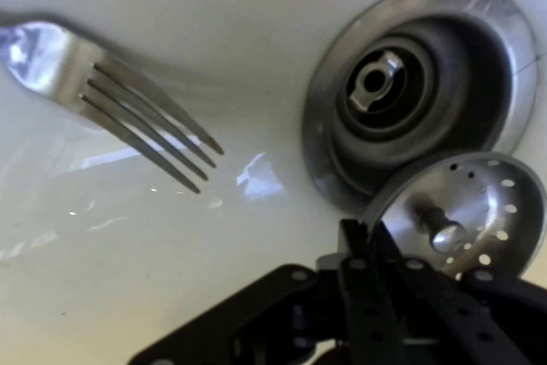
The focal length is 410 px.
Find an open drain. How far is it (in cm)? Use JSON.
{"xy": [463, 95], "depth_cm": 19.2}
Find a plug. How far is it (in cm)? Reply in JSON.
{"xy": [485, 209], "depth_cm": 17.7}
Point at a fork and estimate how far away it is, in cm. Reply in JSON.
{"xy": [50, 62], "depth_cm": 13.6}
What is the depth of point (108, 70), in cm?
14.2
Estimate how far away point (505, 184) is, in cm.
16.9
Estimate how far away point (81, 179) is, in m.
0.167
